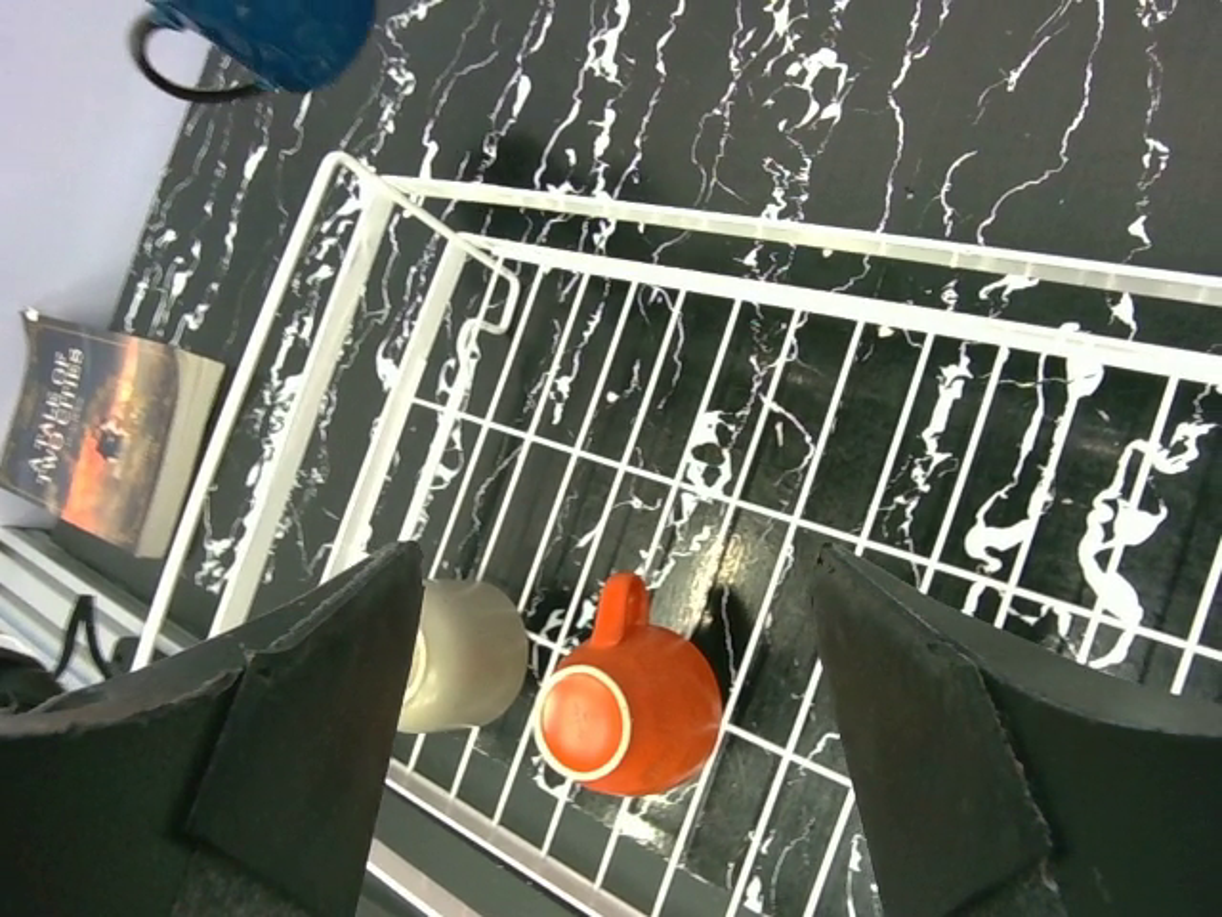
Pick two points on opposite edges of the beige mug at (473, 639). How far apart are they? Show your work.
Physical span ≈ 6.3 cm
Endpoints: (456, 729), (484, 581)
Apparent span = sqrt((484 - 456)^2 + (729 - 581)^2) = 151 px
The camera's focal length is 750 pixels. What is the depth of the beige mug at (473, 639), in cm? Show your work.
Distance = focal length * physical span / apparent span = 750 * 6.3 / 151 = 31.3 cm
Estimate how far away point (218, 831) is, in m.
0.076
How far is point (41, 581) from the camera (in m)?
0.582
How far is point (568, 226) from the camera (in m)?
0.420
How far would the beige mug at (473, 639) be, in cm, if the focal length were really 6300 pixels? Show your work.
Distance = focal length * physical span / apparent span = 6300 * 6.3 / 151 = 262.8 cm
